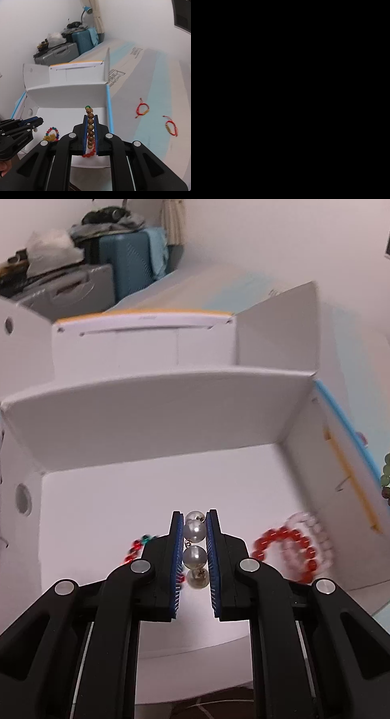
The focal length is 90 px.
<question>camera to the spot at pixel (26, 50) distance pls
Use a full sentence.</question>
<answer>In this image, the depth of the spot at pixel (26, 50) is roughly 64.7 centimeters.</answer>
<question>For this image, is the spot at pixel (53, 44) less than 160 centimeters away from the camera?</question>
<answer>yes</answer>
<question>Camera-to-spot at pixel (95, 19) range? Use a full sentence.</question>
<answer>The spot at pixel (95, 19) appears at a camera distance of 87.4 centimeters.</answer>
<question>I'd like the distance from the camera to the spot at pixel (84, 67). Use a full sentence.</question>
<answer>The picture puts the spot at pixel (84, 67) at a depth of 49.6 centimeters.</answer>
